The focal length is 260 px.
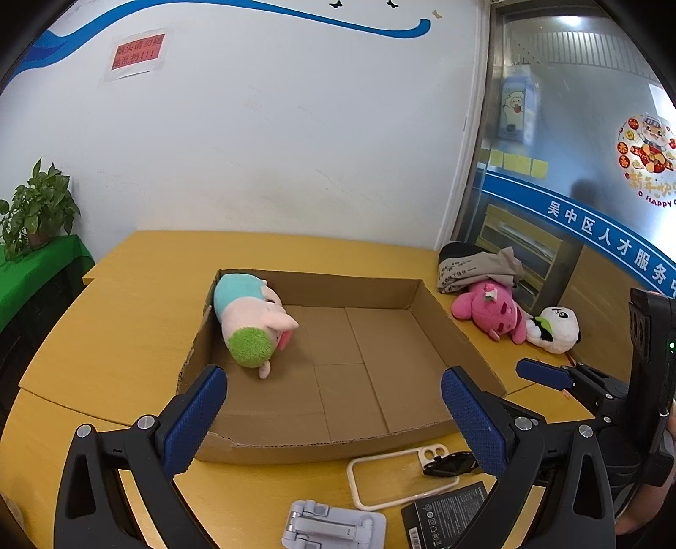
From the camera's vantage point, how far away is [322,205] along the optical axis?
3.171 ft

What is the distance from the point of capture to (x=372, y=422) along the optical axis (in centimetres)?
34.1

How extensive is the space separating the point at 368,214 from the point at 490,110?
821mm

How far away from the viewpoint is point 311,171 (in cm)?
88.6

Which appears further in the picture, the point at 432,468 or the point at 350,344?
the point at 350,344

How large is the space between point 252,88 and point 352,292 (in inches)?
30.80

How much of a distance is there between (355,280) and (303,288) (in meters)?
0.112

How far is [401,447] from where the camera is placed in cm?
30.5

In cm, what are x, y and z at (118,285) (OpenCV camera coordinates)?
(-54.6, -1.2, 48.9)

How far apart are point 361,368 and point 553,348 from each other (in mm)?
588

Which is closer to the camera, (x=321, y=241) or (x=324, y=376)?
(x=324, y=376)

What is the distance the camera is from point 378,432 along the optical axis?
325 millimetres

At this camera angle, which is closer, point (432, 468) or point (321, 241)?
point (432, 468)

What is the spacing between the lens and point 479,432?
0.232 ft

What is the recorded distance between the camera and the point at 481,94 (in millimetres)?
795

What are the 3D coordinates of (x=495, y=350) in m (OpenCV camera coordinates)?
(0.401, 0.151, 0.541)

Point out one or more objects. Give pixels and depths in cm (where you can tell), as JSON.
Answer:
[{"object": "folded grey cloth", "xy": [477, 268], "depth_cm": 69.9}, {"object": "black packet", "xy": [443, 513]}, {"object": "clear phone case", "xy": [397, 477]}, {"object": "grey phone stand", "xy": [334, 528]}, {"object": "white panda plush", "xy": [553, 329], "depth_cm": 53.3}, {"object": "shallow cardboard box", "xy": [456, 329], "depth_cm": 45.6}]

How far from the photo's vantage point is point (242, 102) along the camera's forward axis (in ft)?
2.245
